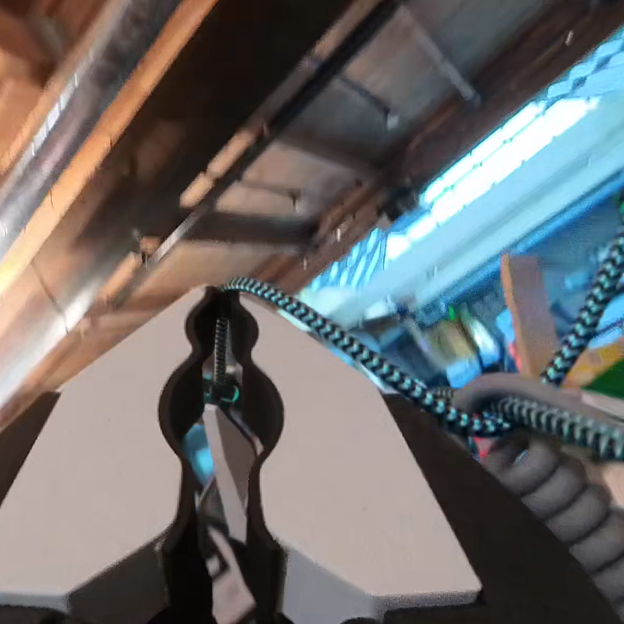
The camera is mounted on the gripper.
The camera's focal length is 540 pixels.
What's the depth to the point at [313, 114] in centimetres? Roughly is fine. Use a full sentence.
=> The scene depth at the point at [313, 114] is 487 cm.
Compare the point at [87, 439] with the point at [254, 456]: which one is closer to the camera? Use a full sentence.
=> Looking at the point at [87, 439] and the point at [254, 456], the camera sits closer to the point at [87, 439].
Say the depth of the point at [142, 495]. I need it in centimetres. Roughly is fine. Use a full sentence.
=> Looking through the camera, the point at [142, 495] is about 7 cm away.
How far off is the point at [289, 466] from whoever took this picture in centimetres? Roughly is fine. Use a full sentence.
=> The point at [289, 466] has a depth from the camera of 8 cm.
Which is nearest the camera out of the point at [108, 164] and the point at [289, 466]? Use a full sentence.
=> Between the point at [108, 164] and the point at [289, 466], the one that comes first in depth is the point at [289, 466].
